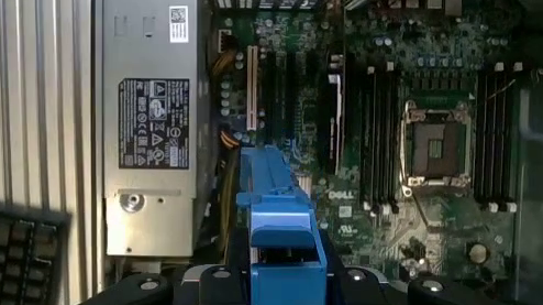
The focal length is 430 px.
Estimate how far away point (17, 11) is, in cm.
46.8
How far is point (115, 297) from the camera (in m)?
0.098
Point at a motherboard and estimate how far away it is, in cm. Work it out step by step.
Position in the image: (384, 99)
Opposite edges: (222, 128), (516, 139)
Size in pixels = √((516 − 222)² + (139 − 128)²) = 294 px
True size ≈ 31.5 cm
Depth = focal length × true size ÷ size in pixels = 430 × 31.5 ÷ 294 = 46.1 cm
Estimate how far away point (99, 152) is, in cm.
30.4
